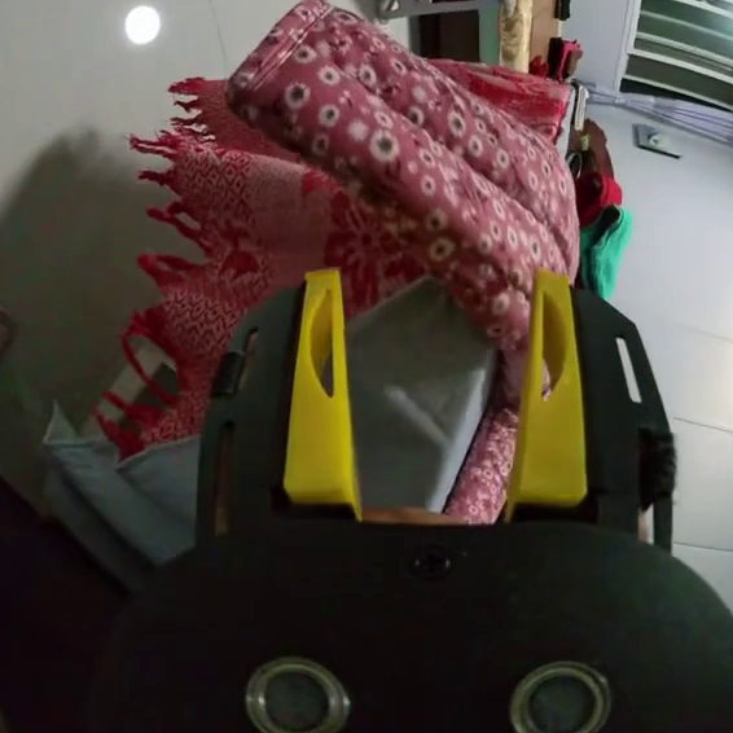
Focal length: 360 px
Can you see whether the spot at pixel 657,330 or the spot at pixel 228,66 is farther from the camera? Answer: the spot at pixel 657,330
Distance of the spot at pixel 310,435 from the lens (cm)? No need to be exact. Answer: about 8 cm
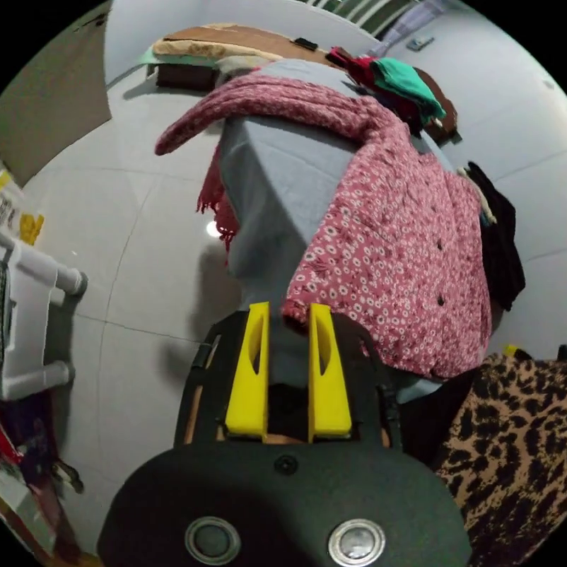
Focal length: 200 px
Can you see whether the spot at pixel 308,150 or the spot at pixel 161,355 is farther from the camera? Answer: the spot at pixel 161,355
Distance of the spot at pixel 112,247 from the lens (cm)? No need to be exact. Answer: about 95 cm
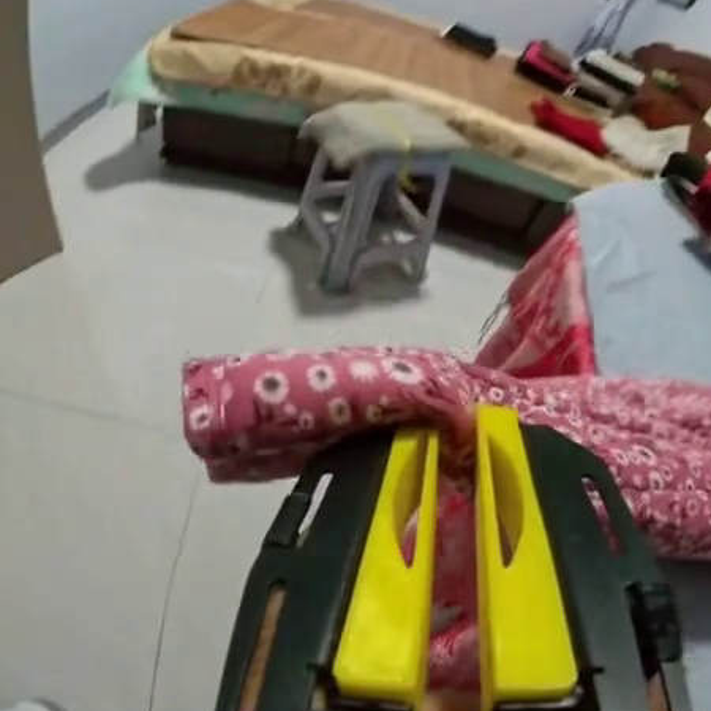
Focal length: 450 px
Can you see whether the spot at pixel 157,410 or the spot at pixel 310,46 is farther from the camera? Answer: the spot at pixel 310,46
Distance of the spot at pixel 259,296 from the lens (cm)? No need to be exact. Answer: about 159 cm
